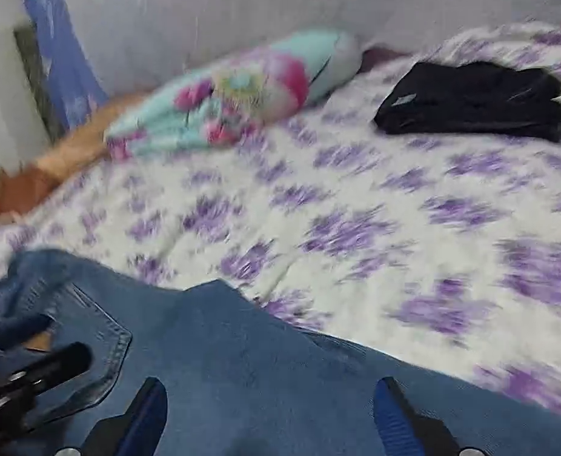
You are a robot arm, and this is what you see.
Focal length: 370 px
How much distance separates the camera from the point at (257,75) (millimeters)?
about 556 mm
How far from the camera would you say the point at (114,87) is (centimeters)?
about 114.5 cm
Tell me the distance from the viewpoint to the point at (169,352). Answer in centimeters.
about 19.9 cm
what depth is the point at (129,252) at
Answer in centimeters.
about 35.1 cm
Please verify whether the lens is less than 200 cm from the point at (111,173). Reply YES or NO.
YES
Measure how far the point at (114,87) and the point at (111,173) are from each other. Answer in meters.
about 0.675 m
